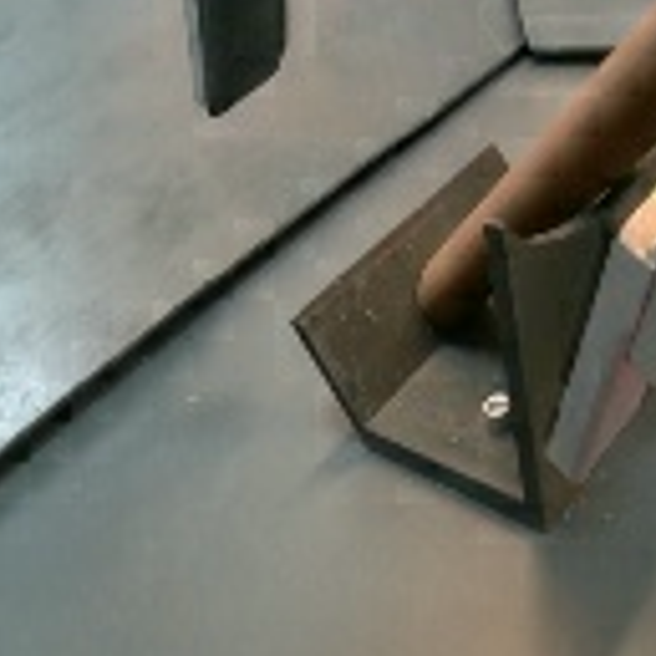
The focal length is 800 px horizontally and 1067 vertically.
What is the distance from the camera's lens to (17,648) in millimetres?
269

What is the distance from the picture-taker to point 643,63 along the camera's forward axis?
0.668 ft

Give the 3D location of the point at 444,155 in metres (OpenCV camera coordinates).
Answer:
(0.068, -0.075, 0.467)

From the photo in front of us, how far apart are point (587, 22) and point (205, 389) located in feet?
1.024

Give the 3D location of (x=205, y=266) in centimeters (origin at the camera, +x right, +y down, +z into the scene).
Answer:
(-6.3, -2.3, 41.7)

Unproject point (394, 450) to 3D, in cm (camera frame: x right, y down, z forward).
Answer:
(2.3, 3.2, 27.6)

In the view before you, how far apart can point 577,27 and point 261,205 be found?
0.229m

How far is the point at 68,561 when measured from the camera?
297 millimetres

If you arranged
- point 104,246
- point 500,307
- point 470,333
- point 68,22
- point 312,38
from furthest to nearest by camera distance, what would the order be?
point 312,38 > point 68,22 > point 104,246 > point 470,333 > point 500,307

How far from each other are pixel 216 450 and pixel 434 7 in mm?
317

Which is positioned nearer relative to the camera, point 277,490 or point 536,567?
point 536,567

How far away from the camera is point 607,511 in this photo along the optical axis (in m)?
0.232

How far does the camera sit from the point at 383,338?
302mm

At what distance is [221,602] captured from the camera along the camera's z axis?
255mm

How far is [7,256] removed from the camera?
0.389 meters

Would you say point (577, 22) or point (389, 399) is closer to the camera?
point (389, 399)

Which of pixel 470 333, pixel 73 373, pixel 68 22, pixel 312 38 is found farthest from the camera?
pixel 312 38

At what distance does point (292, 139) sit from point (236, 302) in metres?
0.092

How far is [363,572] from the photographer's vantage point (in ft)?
0.804

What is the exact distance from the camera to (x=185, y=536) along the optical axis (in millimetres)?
285

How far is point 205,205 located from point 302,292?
7.2cm

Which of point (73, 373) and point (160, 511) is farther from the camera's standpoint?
point (73, 373)

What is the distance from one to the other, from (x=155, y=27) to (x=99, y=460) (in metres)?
0.212
